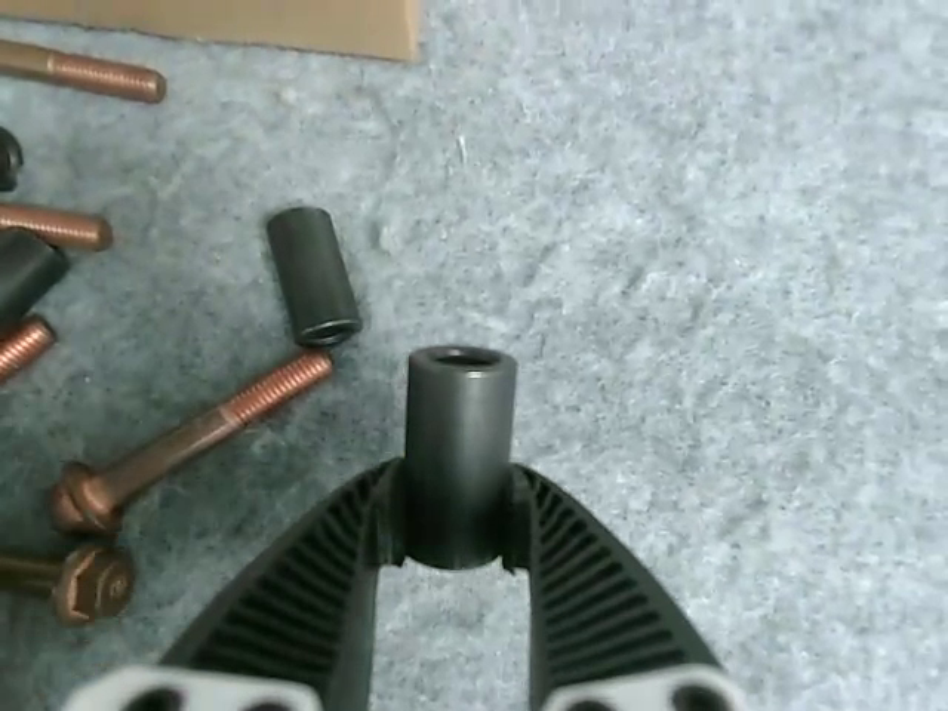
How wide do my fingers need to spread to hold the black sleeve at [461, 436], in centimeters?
1.9 centimeters.
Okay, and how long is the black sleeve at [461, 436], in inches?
1.6 inches.
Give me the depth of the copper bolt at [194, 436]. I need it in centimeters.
16.7 centimeters.
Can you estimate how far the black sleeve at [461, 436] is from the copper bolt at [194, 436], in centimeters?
8.7 centimeters.
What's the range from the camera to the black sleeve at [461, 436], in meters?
0.114 meters.
